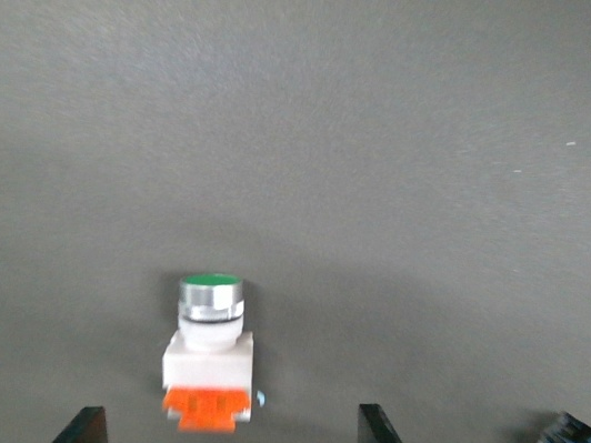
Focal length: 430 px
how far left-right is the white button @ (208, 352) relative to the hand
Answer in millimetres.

About 12 millimetres to the left, I think.

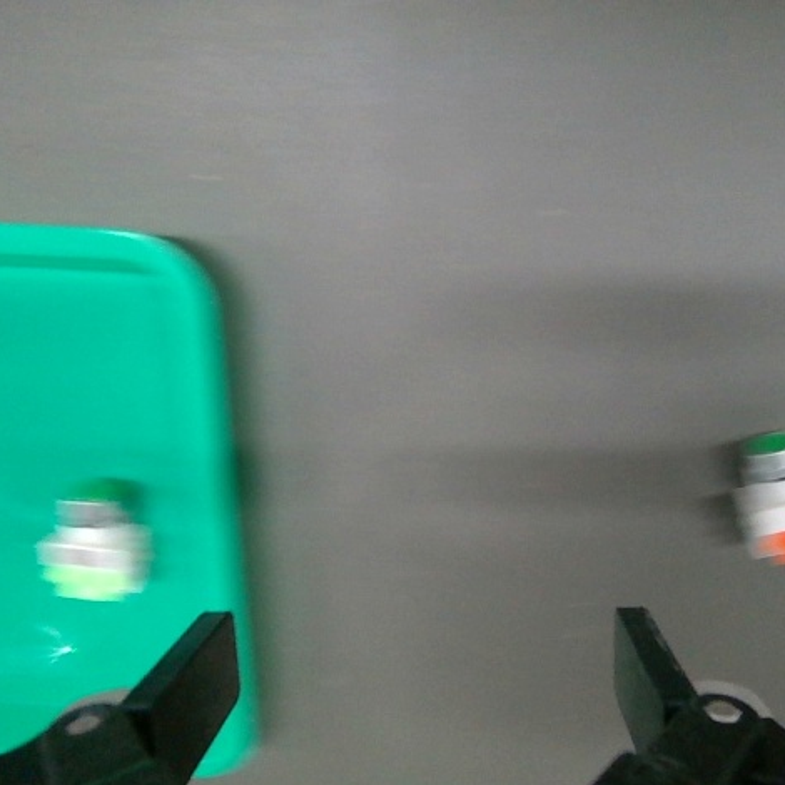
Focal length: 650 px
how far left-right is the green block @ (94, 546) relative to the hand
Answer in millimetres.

About 193 millimetres to the left, I think.

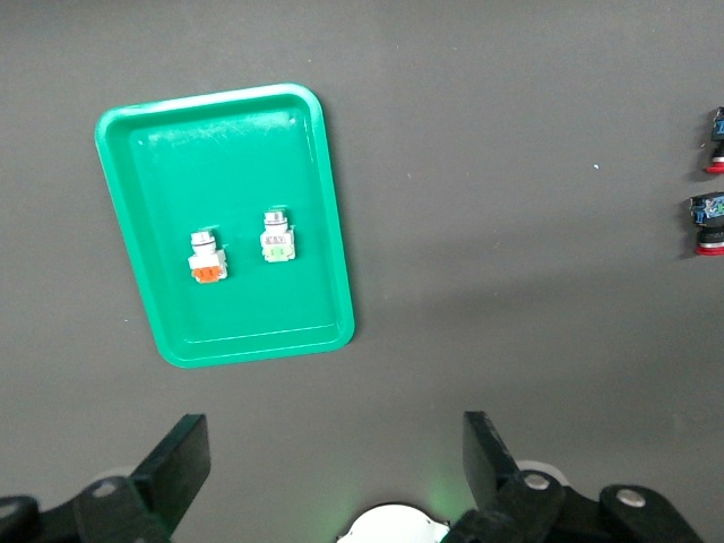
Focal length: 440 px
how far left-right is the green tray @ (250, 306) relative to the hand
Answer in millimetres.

About 145 millimetres to the left, I think.

